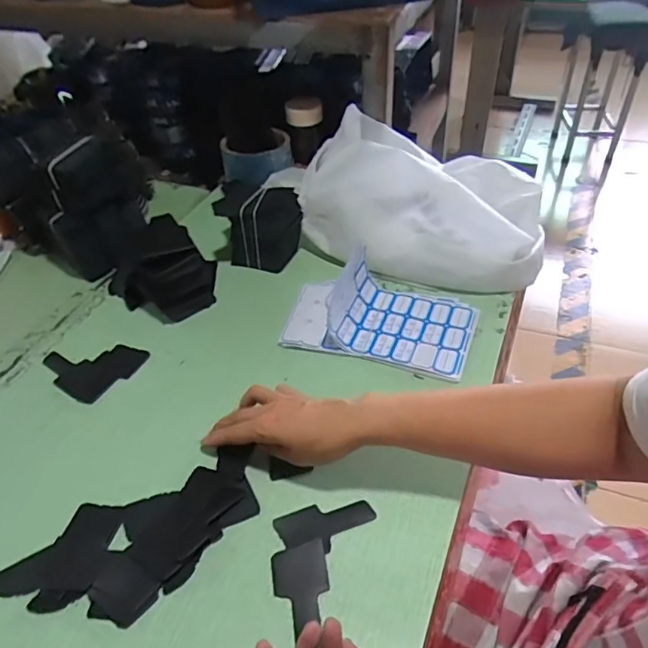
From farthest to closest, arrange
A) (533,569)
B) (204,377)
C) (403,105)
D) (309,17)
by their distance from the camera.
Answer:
(403,105), (309,17), (204,377), (533,569)

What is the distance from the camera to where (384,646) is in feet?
1.31

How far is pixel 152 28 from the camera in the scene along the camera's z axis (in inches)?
31.23

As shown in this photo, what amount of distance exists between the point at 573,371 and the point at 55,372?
1380mm

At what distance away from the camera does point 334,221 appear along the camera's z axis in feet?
2.38

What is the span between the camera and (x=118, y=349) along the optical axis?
2.085ft

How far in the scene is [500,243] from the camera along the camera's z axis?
651 mm

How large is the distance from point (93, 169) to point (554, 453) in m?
0.62

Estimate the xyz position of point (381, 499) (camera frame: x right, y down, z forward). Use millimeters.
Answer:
(52, 159, 483)

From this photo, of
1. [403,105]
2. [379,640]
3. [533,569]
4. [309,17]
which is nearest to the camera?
[379,640]

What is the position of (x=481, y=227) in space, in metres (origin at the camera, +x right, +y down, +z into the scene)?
(0.194, -0.118, 0.652)

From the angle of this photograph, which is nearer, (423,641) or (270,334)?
(423,641)

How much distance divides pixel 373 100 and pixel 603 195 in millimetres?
1904

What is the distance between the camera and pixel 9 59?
143.9 centimetres

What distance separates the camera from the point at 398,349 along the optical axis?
24.09 inches

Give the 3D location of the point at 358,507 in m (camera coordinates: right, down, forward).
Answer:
(0.031, 0.165, 0.479)

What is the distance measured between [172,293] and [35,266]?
27.4 centimetres

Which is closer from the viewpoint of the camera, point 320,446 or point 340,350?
point 320,446

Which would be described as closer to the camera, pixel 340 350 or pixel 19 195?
pixel 340 350

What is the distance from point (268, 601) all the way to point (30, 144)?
678mm

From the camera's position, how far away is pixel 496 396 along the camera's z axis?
0.43 m

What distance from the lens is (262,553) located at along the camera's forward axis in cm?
45.1

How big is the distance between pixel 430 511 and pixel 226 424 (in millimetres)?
204
